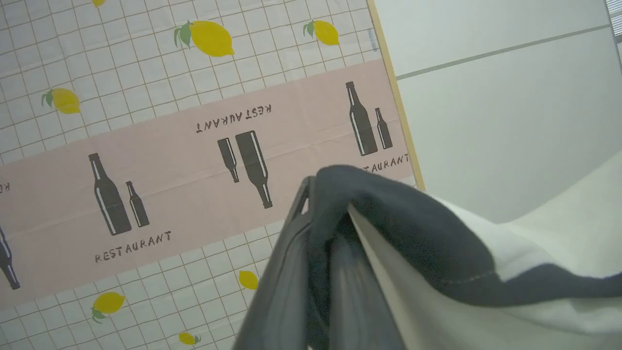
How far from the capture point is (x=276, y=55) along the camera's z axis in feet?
1.574

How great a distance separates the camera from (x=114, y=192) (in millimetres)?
438

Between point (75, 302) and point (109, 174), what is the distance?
0.959 feet

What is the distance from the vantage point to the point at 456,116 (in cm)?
62.9

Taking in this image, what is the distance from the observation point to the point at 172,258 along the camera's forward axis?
17.84 inches

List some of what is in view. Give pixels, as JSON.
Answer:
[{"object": "garment", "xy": [535, 234]}, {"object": "pink band", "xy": [169, 160]}]

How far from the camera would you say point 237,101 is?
0.469m

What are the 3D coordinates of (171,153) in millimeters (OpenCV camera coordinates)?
(-262, -24, 450)

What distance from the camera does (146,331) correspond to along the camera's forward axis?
1.481ft

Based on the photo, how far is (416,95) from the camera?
58.0 centimetres

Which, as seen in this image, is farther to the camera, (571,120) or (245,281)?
(571,120)

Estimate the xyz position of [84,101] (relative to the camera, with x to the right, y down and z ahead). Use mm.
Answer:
(-416, -120, 426)

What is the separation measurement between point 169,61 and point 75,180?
29.1cm

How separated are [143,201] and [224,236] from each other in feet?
0.539

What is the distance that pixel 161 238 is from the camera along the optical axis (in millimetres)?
450

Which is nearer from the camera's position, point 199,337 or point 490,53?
point 199,337

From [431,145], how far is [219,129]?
1.624 ft
